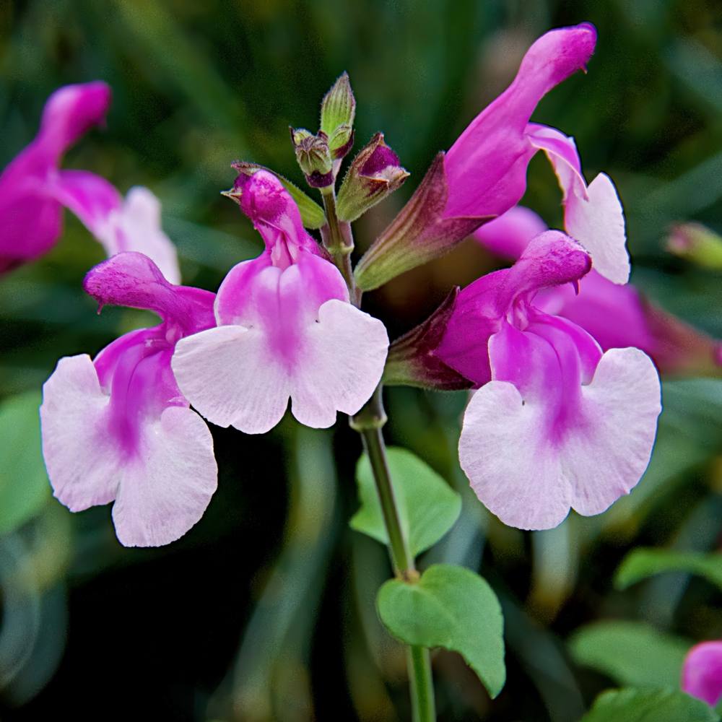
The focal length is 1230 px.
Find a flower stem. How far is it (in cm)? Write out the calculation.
Location: (339, 242)
Edge pixels: (325, 188), (355, 305)
Size in the image = sqrt((355 - 325)^2 + (305 - 188)^2) = 121 px
True size: about 1.4 cm
Distance = focal length * true size / size in the image = 1230 * 1.4 / 121 = 14.2 cm
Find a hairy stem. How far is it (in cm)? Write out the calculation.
Location: (379, 467)
Edge pixels: (328, 189), (429, 720)
Size in the image = sqrt((429 - 328)^2 + (720 - 189)^2) = 541 px
True size: about 6.7 cm
Distance = focal length * true size / size in the image = 1230 * 6.7 / 541 = 15.2 cm
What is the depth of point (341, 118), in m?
0.145
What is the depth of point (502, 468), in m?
0.126
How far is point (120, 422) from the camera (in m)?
0.135
